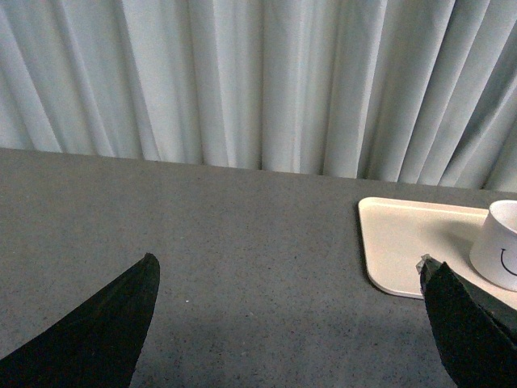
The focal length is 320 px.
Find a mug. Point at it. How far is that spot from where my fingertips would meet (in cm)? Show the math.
Where the fingertips would meet: at (286, 266), depth ≈ 10.2 cm
Mug: at (494, 248), depth ≈ 39.8 cm
Ahead = object depth - fingertip depth = 39.8 - 10.2 = 29.6 cm
Right of the fingertips ≈ 28.6 cm
Down from the fingertips ≈ 4.1 cm
Distance = √(ahead² + right² + down²) = √(29.6² + 28.6² + 4.1²) = 41.4 cm
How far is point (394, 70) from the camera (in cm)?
56.9
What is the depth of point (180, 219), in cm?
54.0
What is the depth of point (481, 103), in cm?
56.8
